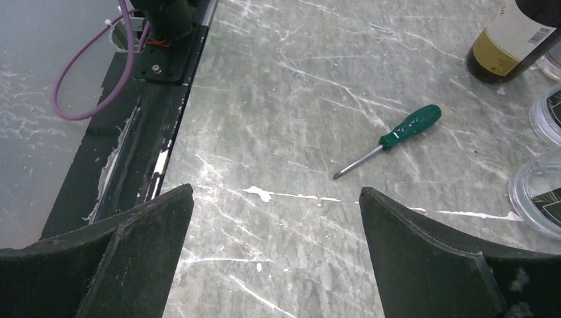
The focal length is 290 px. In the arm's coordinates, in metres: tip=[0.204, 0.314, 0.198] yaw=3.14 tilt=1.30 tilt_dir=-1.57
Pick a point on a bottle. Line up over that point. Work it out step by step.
Bottle: at (520, 34)
Going straight down, the gripper lands at: (283, 244)
Offset right in the picture ≈ 0.278 m
Offset up in the picture ≈ 0.222 m
Picture right, in the arm's axes = (cos(yaw), sin(yaw)) = (cos(3.14), sin(3.14)) = (-1.000, 0.002)
Picture up, in the arm's axes = (-sin(yaw), cos(yaw)) = (-0.002, -1.000)
Move = offset right × picture right + offset up × picture up = 0.278 × (-1.000, 0.002) + 0.222 × (-0.002, -1.000) = (-0.278, -0.221) m
New position = tip + move = (0.204, 0.314) + (-0.278, -0.221) = (-0.074, 0.093) m
Distance to move = √((-0.278)² + (-0.221)²) = 0.355 m
Lined up before the move (within 0.02 m)? 0.355 ≥ 0.02, so no
